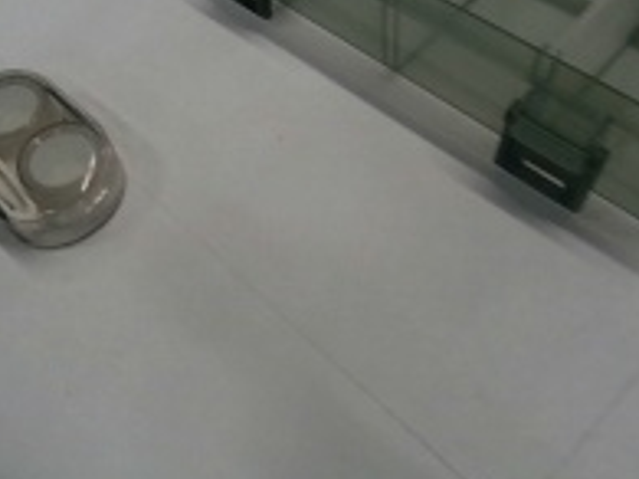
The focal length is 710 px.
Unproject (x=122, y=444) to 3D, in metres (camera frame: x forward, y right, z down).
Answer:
(0.182, -0.052, 0.054)

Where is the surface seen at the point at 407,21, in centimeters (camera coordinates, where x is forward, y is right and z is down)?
(20.1, 2.4, -6.0)

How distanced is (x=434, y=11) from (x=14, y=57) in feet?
0.497

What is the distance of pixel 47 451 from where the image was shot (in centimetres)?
18.2

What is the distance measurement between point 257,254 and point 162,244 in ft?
0.095

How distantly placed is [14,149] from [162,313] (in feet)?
0.220

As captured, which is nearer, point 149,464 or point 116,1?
point 149,464

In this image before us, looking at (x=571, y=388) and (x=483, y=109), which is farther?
(x=483, y=109)

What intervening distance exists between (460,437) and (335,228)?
0.067 meters

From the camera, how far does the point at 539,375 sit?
0.182 meters

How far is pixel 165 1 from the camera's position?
0.255 meters

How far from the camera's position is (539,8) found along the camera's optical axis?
0.778 ft

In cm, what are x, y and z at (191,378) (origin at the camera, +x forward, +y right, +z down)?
(18.8, -3.4, 3.7)

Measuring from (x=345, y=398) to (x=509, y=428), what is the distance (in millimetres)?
41

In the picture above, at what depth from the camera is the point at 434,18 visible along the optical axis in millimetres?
192

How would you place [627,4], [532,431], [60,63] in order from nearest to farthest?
[532,431] → [627,4] → [60,63]

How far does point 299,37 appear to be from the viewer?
0.790ft

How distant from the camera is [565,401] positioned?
0.585 feet

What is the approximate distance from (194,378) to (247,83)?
100 mm

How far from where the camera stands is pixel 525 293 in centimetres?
19.2

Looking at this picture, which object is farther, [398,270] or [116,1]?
[116,1]

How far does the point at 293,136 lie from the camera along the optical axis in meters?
0.222

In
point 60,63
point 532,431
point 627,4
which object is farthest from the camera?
point 60,63
